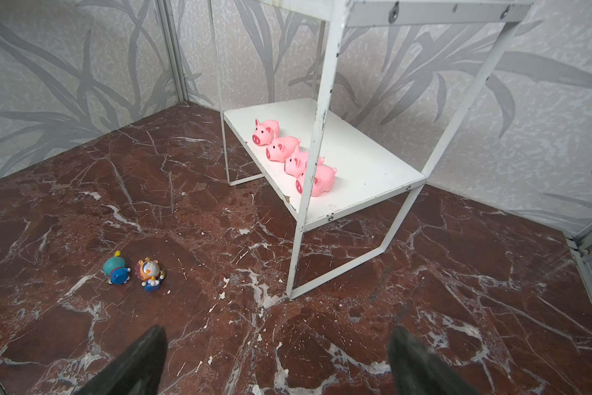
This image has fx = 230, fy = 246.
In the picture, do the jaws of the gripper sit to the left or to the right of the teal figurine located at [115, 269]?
right
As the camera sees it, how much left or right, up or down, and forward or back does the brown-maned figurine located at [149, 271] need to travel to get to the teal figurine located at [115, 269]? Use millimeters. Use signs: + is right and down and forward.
[-53, -2, 1]
